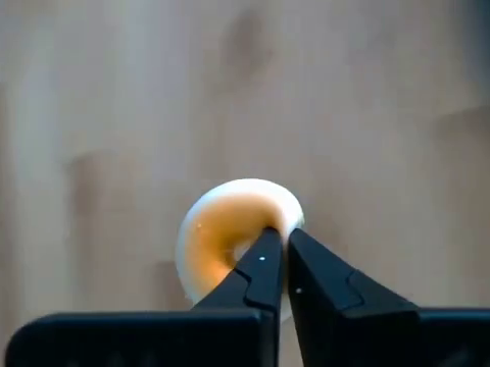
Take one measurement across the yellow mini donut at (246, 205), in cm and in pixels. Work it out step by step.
Physical span ≈ 4.7 cm
Edges: (177, 263), (287, 190)
Span in the image = √((287 - 177)² + (263 - 190)²) = 132 px
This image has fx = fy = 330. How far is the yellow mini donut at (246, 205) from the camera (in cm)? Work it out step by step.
Depth = focal length · physical span / span in the image = 330 · 4.7 / 132 = 11.8 cm
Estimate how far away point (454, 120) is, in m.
0.136
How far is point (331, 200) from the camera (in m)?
0.147
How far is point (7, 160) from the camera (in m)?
0.200
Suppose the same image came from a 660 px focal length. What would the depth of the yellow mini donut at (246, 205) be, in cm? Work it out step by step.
Depth = focal length · physical span / span in the image = 660 · 4.7 / 132 = 23.5 cm
